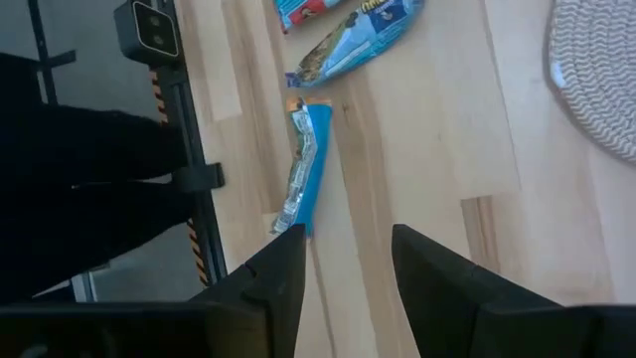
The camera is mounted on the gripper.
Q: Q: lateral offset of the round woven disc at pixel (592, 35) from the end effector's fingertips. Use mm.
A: 166 right
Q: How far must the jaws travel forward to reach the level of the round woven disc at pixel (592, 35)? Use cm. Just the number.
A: 13.2
